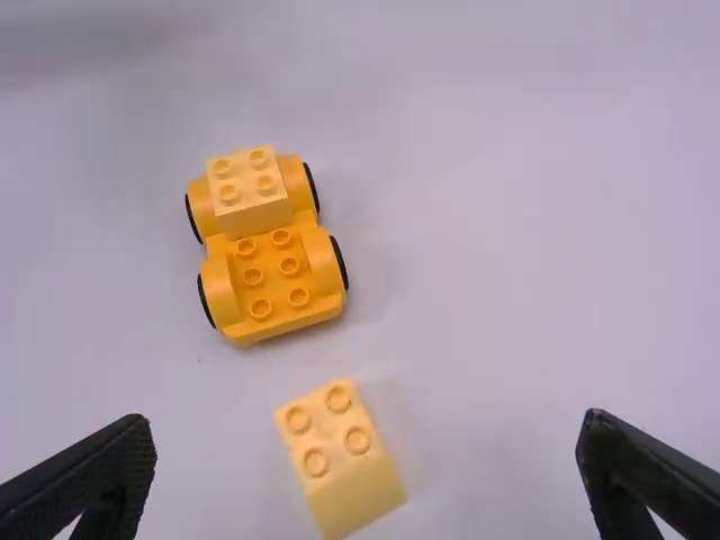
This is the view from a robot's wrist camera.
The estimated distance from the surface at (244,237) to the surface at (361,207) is 6.7 cm.
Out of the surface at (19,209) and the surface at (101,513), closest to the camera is the surface at (101,513).
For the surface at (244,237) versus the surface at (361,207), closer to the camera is the surface at (244,237).
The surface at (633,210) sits 23.3 cm from the camera.
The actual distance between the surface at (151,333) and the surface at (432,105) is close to 20.9 cm.
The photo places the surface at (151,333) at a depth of 20.2 cm.
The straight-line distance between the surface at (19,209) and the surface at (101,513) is 22.8 cm.
